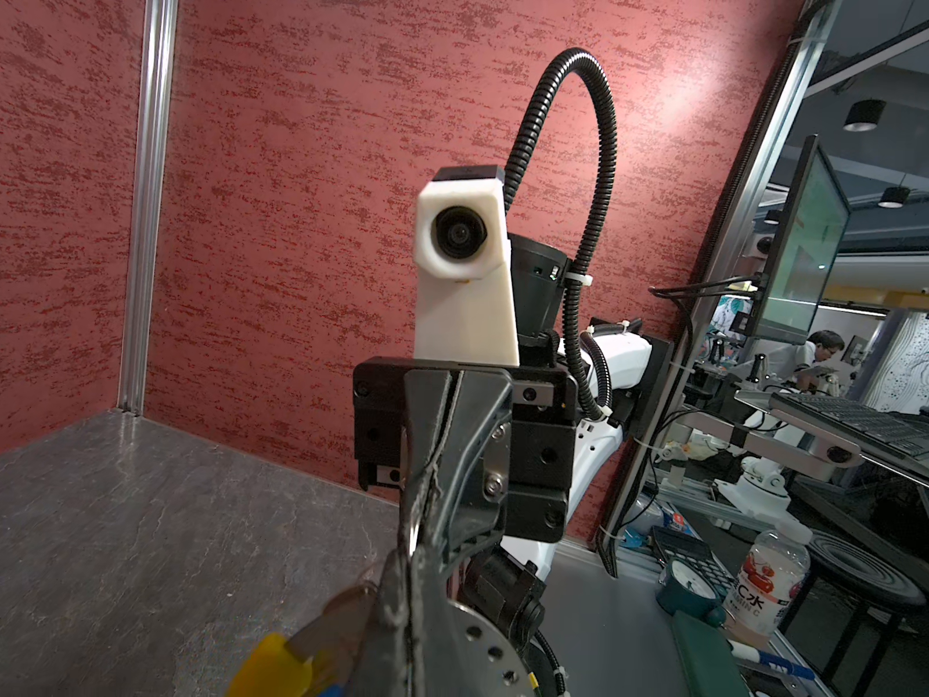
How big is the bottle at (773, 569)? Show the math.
Real size ≈ 20.0 cm
Endpoints: (738, 641), (798, 522)
Size in the image = √((798 - 738)² + (641 - 522)²) = 133 px
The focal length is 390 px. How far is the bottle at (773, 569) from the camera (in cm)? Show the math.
Depth = focal length · real size / size in the image = 390 · 20.0 / 133 = 58.6 cm
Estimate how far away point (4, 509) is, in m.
0.52
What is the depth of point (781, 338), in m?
0.58
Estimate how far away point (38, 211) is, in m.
0.59
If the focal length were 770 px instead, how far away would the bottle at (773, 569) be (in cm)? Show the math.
Depth = focal length · real size / size in the image = 770 · 20.0 / 133 = 115.8 cm
